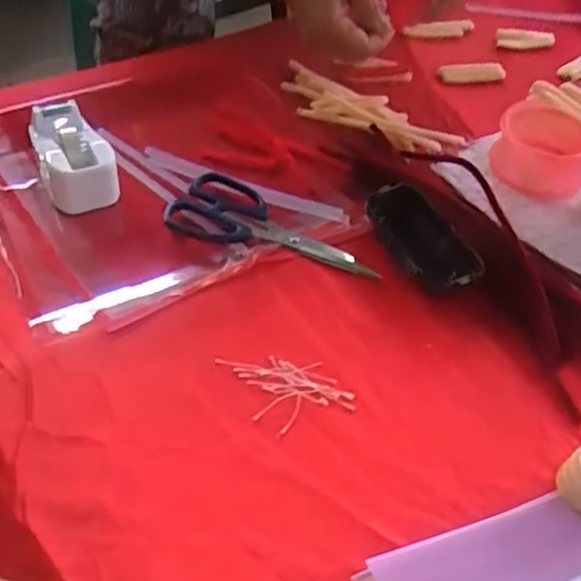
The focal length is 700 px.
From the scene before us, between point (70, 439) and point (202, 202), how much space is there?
224 mm

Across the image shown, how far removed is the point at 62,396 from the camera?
1.491 feet

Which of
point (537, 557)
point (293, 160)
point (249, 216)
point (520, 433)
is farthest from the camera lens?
point (293, 160)

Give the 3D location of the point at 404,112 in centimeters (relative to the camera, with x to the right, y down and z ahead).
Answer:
(11.0, -17.2, 67.0)

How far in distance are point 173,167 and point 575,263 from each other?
34.8 centimetres

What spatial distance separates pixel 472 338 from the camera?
1.653 feet

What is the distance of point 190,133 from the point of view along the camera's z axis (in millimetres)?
641

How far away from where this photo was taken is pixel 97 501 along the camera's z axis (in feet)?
1.36

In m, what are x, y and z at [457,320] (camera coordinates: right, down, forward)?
(0.123, 0.022, 0.512)

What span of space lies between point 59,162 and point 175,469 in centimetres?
25.9

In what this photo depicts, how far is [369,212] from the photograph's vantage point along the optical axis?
57.3cm

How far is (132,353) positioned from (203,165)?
20.4 centimetres

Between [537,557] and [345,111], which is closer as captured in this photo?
[537,557]

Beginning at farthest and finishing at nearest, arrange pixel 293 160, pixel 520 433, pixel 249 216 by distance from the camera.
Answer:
pixel 293 160 > pixel 249 216 > pixel 520 433

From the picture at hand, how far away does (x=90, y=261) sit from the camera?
59.6 cm

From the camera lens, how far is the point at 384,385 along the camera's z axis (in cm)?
48.6

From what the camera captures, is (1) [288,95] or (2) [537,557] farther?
(1) [288,95]

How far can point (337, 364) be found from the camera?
0.49m

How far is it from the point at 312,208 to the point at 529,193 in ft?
0.63

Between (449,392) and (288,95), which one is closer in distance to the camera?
(449,392)

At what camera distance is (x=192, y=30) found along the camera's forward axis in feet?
2.47

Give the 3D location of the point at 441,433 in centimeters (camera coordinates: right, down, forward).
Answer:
(10.0, 9.5, 46.4)

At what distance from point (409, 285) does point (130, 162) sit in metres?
0.26
